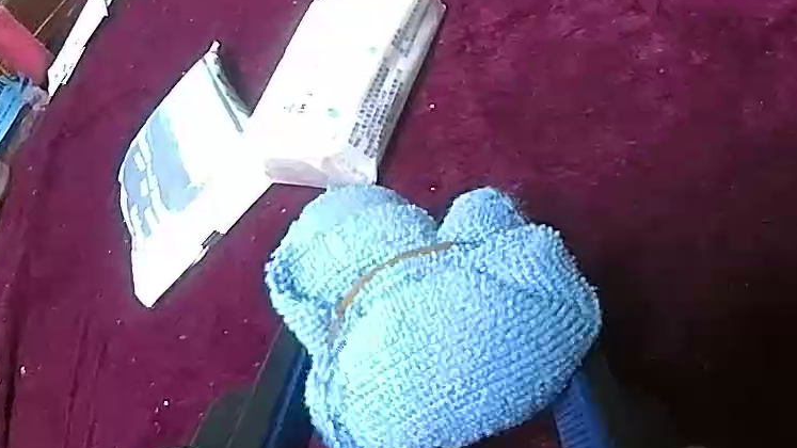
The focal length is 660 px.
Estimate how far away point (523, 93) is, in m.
0.187
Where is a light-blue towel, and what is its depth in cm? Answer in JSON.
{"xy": [440, 335], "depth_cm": 9.6}
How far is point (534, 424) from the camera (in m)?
0.130
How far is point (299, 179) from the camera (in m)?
0.221
